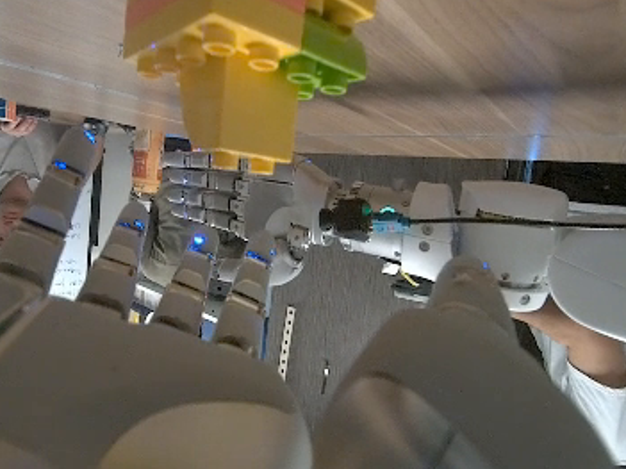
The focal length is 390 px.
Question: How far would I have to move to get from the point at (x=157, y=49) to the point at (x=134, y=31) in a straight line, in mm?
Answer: 14 mm

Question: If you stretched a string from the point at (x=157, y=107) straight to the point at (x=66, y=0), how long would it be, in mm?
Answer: 322 mm

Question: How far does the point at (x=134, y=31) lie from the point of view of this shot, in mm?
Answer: 124 mm

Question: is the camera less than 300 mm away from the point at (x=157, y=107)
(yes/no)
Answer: No

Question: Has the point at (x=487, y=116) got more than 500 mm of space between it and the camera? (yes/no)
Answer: No

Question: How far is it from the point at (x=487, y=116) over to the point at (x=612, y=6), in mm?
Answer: 228 mm

